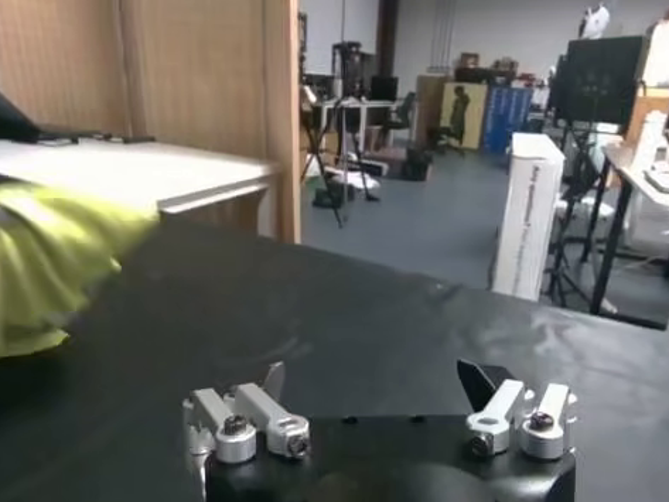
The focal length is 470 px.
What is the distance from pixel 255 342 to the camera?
1.414 ft

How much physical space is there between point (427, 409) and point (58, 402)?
0.286m

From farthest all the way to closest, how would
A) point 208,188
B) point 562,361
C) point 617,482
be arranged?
1. point 208,188
2. point 562,361
3. point 617,482

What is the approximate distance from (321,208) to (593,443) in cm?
325.2

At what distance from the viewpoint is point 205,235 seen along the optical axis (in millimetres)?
686

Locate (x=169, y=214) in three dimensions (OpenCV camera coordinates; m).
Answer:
(-0.274, -0.061, 0.786)

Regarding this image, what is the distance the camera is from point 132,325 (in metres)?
0.467

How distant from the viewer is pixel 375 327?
443 mm

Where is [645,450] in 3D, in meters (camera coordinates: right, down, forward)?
(0.202, 0.129, 0.290)

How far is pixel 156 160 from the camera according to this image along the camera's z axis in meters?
1.267

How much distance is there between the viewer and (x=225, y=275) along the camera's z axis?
563 millimetres

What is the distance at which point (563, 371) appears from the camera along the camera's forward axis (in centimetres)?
36.5

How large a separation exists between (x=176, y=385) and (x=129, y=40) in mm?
1716

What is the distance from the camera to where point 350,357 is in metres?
0.403

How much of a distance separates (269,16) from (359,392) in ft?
4.644

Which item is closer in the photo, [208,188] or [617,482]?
[617,482]

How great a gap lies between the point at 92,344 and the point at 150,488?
199 mm

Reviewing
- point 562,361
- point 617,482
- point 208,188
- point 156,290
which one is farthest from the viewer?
point 208,188

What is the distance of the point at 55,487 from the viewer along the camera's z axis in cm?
29.3

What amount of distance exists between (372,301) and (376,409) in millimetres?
160

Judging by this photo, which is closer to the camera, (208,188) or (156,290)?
(156,290)

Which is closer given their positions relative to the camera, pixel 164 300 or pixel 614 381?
pixel 614 381

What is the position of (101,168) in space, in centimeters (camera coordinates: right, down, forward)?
(-58.2, -20.5, 118.7)
